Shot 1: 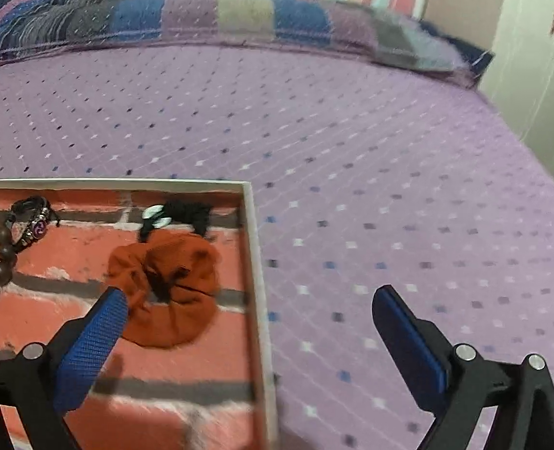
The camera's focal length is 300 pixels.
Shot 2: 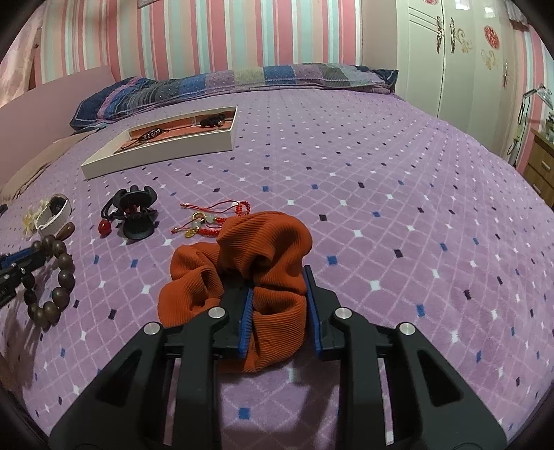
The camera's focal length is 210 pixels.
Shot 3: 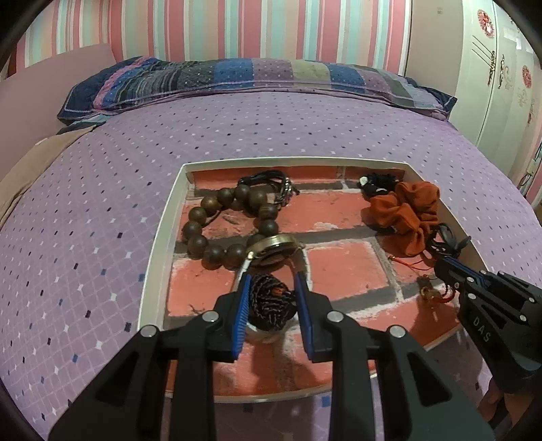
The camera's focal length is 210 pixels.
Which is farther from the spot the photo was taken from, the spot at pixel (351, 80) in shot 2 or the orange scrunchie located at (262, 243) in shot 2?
spot at pixel (351, 80) in shot 2
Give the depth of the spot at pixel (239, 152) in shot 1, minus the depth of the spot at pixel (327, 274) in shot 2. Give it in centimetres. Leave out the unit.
22.3
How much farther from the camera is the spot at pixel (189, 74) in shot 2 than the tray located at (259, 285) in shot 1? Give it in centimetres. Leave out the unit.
119.2
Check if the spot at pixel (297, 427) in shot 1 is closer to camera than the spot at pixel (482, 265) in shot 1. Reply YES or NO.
YES
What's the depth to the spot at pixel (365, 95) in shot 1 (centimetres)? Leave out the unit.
57.5
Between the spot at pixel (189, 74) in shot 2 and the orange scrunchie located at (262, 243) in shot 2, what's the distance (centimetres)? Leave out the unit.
195.2
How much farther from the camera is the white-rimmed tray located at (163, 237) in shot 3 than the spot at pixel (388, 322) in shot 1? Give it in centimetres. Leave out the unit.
6.9
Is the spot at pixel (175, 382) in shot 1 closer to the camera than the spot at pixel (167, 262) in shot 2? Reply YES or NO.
NO
